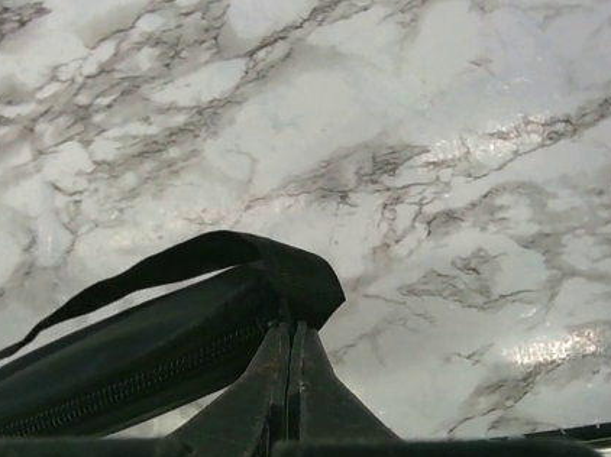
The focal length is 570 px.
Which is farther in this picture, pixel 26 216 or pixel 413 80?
pixel 26 216

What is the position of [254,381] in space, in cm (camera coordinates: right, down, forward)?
(-1.0, 2.8, 10.5)

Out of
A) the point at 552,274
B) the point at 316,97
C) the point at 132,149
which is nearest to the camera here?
the point at 552,274

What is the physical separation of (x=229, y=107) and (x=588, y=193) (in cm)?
25.6

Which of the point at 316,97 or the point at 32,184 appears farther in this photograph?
the point at 32,184

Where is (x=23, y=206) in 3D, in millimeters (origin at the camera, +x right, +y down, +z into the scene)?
(-222, -17, 454)

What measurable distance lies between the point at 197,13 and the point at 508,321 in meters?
0.313

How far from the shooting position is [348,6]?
40.6 cm

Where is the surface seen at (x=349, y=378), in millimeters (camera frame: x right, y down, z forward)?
(32, 108, 403)

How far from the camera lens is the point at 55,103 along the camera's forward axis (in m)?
0.449

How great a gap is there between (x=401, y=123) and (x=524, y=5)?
11.1 cm

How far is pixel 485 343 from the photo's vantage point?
386 millimetres

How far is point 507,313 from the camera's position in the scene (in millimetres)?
383

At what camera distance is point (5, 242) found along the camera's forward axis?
1.501ft

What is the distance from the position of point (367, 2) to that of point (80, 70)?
0.222 metres

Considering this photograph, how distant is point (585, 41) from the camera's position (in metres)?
0.376

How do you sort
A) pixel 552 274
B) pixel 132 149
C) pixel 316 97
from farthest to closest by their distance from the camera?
1. pixel 132 149
2. pixel 316 97
3. pixel 552 274

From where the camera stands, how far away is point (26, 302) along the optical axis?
0.454 meters

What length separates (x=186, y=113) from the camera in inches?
16.88

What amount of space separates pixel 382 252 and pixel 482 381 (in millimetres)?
114

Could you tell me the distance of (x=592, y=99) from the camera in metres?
0.375

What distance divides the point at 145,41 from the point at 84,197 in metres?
0.127

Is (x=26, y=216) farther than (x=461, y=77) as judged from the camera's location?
Yes
